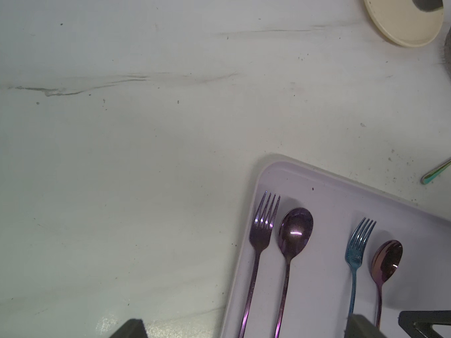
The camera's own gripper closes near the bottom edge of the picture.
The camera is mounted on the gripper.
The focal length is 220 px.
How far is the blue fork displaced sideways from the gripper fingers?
right: 15.1 centimetres
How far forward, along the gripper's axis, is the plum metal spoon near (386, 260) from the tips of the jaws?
about 14.4 centimetres
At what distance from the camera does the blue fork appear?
about 27.0 centimetres
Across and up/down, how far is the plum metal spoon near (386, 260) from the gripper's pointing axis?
right: 18.6 centimetres and down: 9.4 centimetres
